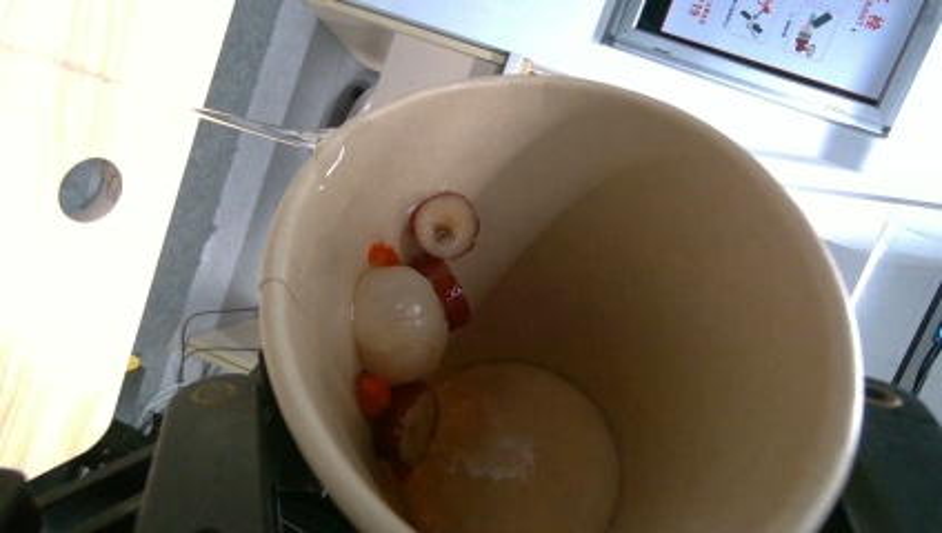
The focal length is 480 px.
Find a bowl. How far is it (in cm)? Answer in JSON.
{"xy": [589, 165], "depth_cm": 10.6}
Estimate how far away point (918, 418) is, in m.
0.062
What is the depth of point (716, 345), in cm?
8.9
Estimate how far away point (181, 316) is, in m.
1.501
